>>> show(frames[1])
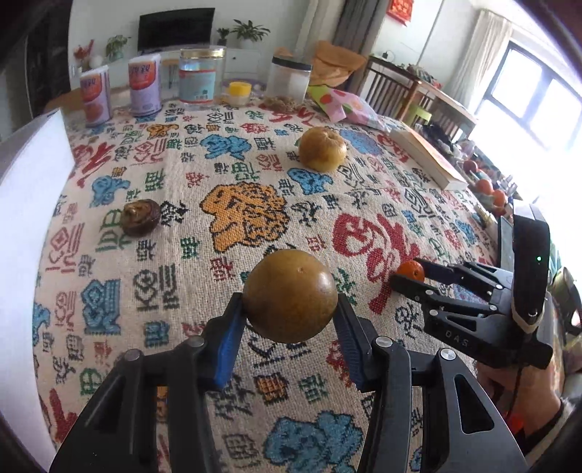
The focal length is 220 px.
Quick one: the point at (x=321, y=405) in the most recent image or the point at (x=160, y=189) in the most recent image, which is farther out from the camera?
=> The point at (x=160, y=189) in the most recent image.
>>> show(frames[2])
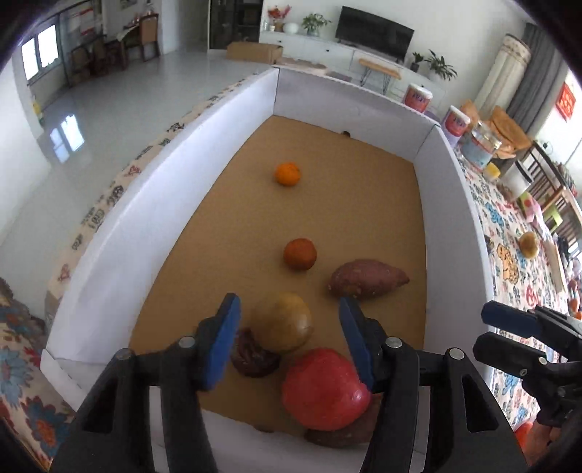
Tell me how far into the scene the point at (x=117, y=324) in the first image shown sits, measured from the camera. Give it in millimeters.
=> 130 mm.
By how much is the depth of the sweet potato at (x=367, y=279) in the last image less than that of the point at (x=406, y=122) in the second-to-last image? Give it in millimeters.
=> 1433 mm.
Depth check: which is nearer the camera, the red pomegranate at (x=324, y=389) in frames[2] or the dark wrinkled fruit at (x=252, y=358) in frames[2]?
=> The red pomegranate.
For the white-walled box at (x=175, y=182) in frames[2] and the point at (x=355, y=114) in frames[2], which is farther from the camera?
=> The point at (x=355, y=114) in frames[2].
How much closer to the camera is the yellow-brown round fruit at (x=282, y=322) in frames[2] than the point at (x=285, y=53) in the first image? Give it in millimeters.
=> 1363 mm.
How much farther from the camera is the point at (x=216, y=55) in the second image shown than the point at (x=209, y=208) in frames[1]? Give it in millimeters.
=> 2004 mm.
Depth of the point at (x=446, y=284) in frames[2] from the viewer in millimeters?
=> 199 mm.
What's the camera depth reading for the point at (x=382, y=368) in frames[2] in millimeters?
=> 71 mm.
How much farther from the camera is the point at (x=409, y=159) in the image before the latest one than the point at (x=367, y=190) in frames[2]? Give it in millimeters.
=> 119 mm.
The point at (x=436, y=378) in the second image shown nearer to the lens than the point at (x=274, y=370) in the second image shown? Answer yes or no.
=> Yes.
